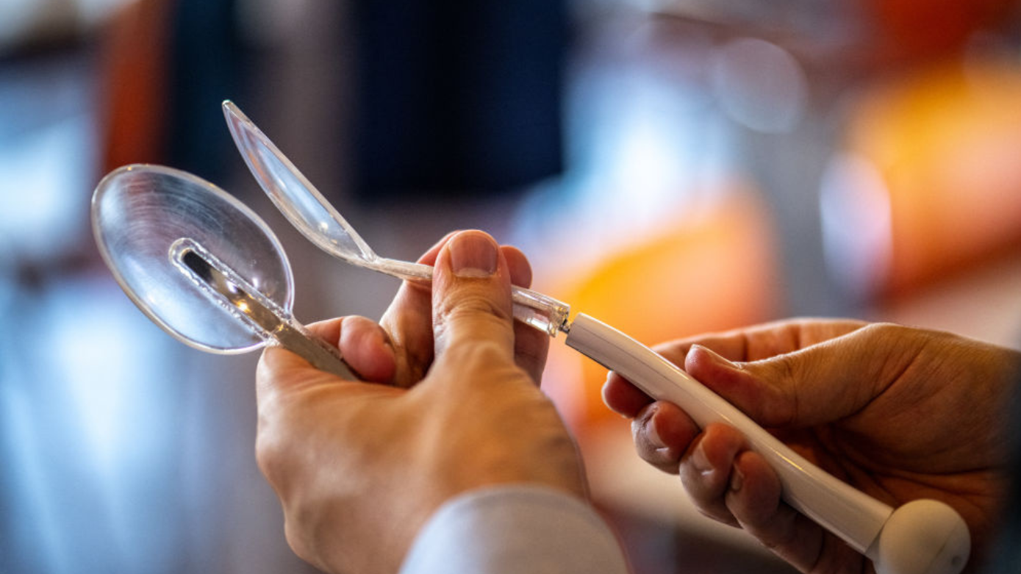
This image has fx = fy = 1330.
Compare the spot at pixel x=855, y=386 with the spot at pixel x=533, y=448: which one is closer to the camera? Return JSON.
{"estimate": "spot at pixel x=533, y=448"}
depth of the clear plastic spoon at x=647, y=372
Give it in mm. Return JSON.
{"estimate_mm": 362}
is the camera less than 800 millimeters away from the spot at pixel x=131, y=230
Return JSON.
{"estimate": true}
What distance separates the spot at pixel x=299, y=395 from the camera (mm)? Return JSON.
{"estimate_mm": 339}
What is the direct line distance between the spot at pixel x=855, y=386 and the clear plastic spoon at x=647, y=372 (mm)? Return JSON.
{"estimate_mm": 73}
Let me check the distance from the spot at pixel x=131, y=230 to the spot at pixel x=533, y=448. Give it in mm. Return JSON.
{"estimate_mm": 132}
